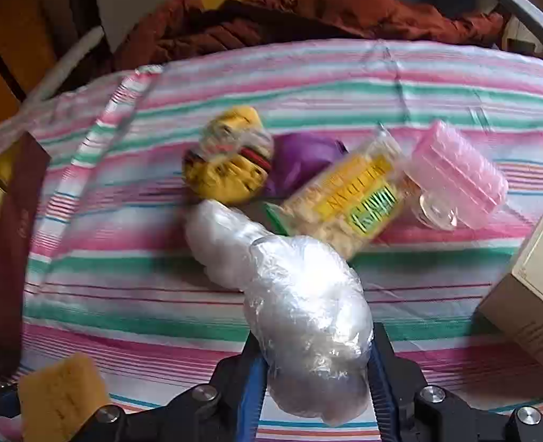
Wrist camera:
Next: depth of the round tabletop at [505, 105] minus depth of the pink ridged plastic case at [458, 180]. Roughly is fine. Reply in plain English.
=> Just about 3 inches.
Can you tell how far the spot at [77, 271] is from the camera? Roughly is fine. Reply in plain English.
=> The camera is 9 inches from the spot at [77, 271].
How far is it from the round tabletop at [505, 105] over to the spot at [77, 271]? Roughly is fine. Reply in plain English.
=> They're about 16 inches apart.
From the rust-brown quilted jacket at [318, 11], how far is the pink ridged plastic case at [458, 180]? Roughly is fine. Reply in plain English.
=> ~15 inches
Could you estimate how far the spot at [157, 401] is from the camera? Roughly is fine. Reply in plain English.
=> About 7 inches from the camera.
Report the point-to-point distance between the spot at [157, 401] and the purple pouch at [304, 155]. Roughly is fine. Reply in plain English.
=> Straight line: 7 inches.
what depth is the rust-brown quilted jacket at [318, 11] at
Roughly is fine. Reply in plain English.
=> It's about 16 inches away.
